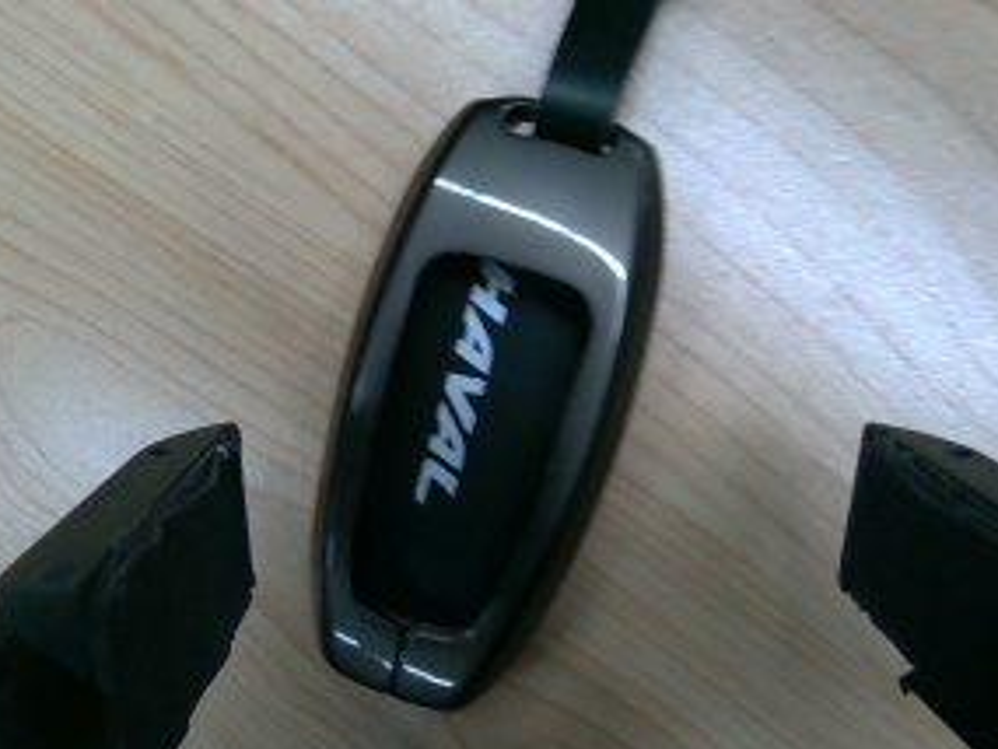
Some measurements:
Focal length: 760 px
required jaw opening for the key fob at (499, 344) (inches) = 1.5
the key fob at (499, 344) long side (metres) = 0.083
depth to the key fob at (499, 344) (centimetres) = 11.4
